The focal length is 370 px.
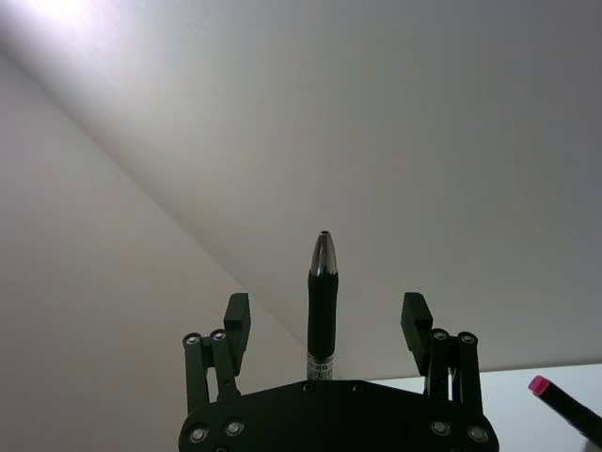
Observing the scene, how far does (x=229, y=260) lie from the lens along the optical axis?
89.0cm

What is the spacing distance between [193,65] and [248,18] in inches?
5.77

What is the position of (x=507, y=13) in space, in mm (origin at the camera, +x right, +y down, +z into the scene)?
(150, -156, 268)

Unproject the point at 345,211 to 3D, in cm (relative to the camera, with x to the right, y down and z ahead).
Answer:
(6.1, -2.1, 52.6)

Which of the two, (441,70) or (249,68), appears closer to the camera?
(441,70)

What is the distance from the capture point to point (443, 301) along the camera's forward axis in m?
0.519

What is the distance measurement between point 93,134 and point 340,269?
75.4 cm

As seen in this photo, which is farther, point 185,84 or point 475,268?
point 185,84

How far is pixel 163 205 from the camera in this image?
3.096 feet

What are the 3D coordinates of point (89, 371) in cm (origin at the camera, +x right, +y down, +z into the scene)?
(-41.9, 28.6, 72.0)

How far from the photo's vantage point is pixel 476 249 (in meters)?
0.425

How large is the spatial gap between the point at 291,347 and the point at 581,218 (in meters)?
0.742

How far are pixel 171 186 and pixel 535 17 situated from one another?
0.753m

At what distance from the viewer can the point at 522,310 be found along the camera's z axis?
0.438 m

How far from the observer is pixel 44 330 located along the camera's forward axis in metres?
0.713

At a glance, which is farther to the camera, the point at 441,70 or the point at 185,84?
the point at 185,84

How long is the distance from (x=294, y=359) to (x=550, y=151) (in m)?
0.773

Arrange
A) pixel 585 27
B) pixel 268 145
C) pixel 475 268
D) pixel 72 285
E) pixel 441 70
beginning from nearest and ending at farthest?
pixel 585 27, pixel 441 70, pixel 475 268, pixel 268 145, pixel 72 285

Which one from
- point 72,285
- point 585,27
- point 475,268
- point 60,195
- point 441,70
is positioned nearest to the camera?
point 585,27

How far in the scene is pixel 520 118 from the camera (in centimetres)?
30.8

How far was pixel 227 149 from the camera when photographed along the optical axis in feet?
2.004

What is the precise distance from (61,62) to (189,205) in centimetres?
40.9

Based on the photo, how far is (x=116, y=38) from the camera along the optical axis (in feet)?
1.978
